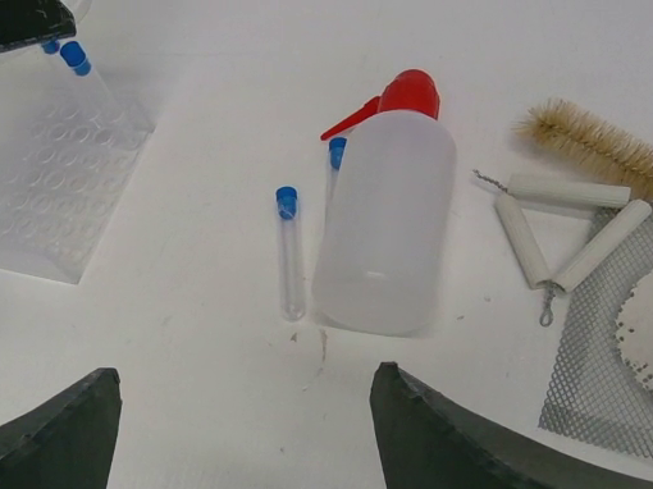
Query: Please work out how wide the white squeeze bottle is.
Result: It measures about 2 inches.
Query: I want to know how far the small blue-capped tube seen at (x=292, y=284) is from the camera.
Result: Estimated at 12 inches.
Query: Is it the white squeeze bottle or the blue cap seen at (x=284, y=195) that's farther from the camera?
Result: The blue cap is further.
